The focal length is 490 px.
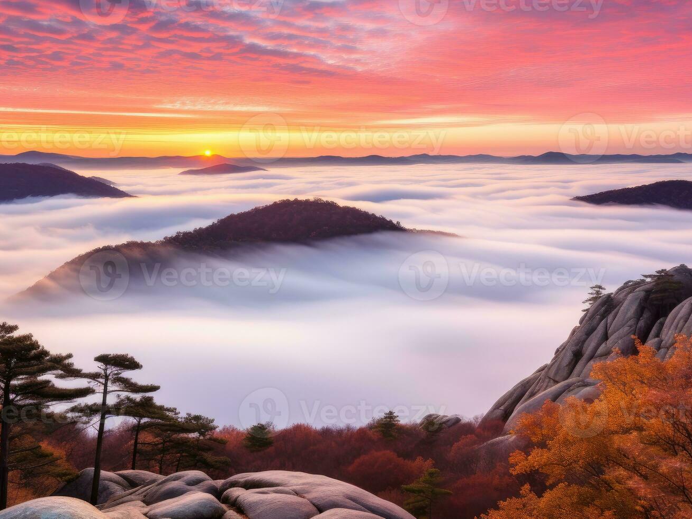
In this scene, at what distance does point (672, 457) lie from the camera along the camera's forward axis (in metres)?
17.6

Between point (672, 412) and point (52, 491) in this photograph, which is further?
point (52, 491)

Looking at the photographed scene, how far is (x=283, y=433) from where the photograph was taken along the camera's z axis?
5458 centimetres

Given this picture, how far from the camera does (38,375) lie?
25.6 m

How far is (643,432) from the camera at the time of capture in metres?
19.0

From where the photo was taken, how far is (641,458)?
18.2 meters

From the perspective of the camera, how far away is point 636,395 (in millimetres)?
20655

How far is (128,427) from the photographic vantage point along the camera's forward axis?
51965 millimetres

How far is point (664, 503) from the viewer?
1746 centimetres

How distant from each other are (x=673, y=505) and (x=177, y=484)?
67.3 feet

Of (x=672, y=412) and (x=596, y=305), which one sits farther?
(x=596, y=305)

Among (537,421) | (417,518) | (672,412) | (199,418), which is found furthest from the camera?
(199,418)

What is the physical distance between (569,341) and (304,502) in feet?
110

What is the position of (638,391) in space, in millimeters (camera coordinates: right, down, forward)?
(12635, 5701, 20394)

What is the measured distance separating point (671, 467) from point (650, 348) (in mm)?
6983

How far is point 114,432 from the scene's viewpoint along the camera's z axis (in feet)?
185

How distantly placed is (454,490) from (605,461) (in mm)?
15300

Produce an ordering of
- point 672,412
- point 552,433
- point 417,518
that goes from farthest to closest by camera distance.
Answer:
point 417,518, point 552,433, point 672,412

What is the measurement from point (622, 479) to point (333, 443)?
34.0 m

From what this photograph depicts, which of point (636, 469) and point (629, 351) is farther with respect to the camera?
point (629, 351)

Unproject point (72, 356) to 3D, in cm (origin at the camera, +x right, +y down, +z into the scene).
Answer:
(-1455, 523, 2777)

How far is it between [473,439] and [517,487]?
1132 centimetres

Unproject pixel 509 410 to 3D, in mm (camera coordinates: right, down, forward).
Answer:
(15977, 14669, 46994)
